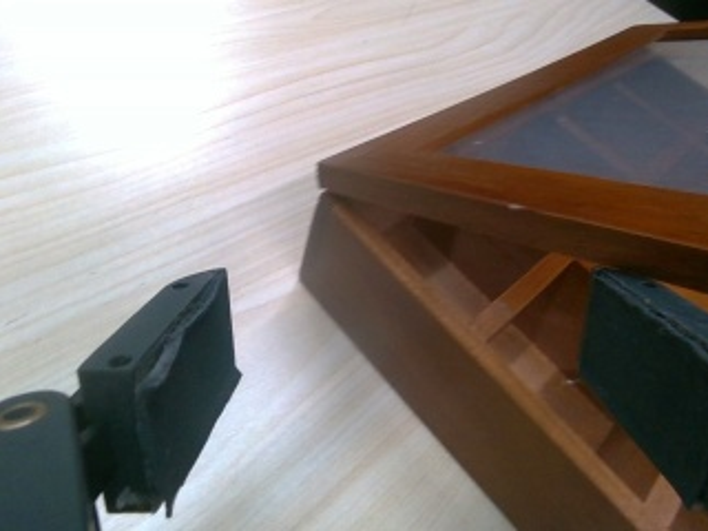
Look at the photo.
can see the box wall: yes
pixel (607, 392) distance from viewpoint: 8.7 cm
